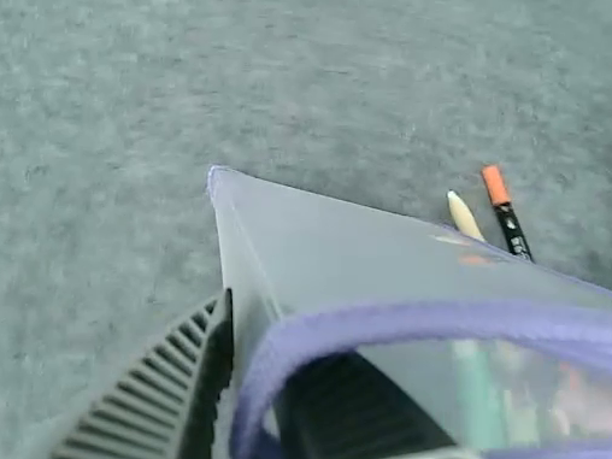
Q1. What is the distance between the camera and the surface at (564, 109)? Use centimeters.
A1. It's 39.0 cm away.

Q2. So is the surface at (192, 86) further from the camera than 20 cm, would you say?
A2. Yes.

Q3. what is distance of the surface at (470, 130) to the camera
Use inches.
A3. 14.6 in, roughly.

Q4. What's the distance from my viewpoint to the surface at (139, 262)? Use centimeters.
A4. I'd estimate 29.7 cm.

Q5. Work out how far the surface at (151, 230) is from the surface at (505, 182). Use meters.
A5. Looks like 0.224 m.

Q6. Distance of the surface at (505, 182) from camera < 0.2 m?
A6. No.

